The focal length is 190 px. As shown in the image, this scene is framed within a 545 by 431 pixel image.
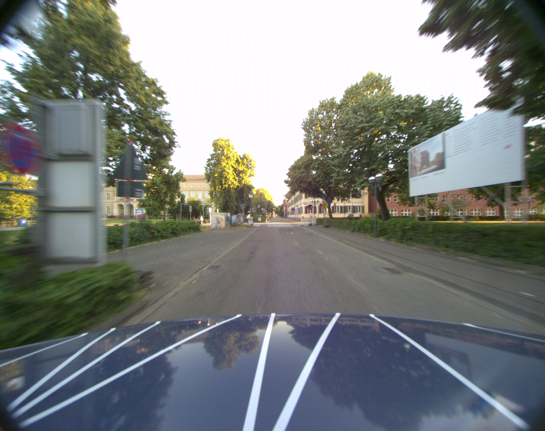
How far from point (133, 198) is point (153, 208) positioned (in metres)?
22.3

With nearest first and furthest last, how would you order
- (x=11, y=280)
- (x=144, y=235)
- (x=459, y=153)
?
(x=11, y=280)
(x=459, y=153)
(x=144, y=235)

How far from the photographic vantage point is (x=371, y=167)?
1441 cm

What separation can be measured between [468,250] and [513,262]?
44.2 inches

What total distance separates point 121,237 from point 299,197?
150ft

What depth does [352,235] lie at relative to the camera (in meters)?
14.1

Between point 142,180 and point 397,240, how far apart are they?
10831 millimetres

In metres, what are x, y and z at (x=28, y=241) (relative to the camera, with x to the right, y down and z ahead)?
(-3.47, 0.34, 2.71)

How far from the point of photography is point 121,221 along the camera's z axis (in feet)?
11.8

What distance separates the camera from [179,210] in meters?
49.4

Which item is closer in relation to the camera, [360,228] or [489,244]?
[489,244]

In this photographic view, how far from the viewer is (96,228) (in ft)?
9.49

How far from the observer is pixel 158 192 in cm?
2381

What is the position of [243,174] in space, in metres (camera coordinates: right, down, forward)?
(-7.45, -10.40, 46.87)

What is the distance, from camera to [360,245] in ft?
32.8

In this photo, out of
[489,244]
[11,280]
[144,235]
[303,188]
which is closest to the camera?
[11,280]

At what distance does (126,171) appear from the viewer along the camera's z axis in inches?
144

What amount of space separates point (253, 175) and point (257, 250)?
43.3 m

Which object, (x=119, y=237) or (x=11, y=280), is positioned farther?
(x=119, y=237)

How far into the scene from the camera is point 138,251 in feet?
27.9

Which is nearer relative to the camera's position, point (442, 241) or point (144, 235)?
point (442, 241)

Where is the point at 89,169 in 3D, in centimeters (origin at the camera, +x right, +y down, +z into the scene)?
(-273, -71, 284)

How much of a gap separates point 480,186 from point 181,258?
37.2ft
